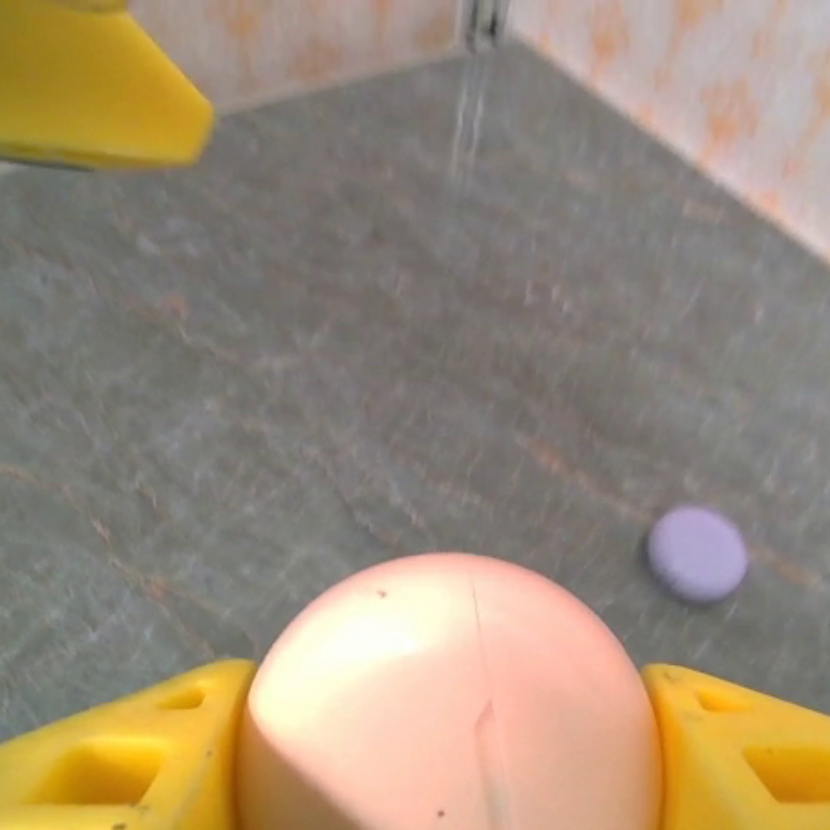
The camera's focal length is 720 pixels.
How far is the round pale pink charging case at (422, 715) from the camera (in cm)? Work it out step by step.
Real size ≈ 4.5 cm
Opposite edges: (245, 715), (653, 715)
Apparent size = 653 − 245 = 408 px
Distance = focal length × real size / apparent size = 720 × 4.5 / 408 = 7.9 cm
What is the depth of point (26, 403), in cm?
37.5
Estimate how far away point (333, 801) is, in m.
0.074
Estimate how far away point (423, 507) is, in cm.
36.9
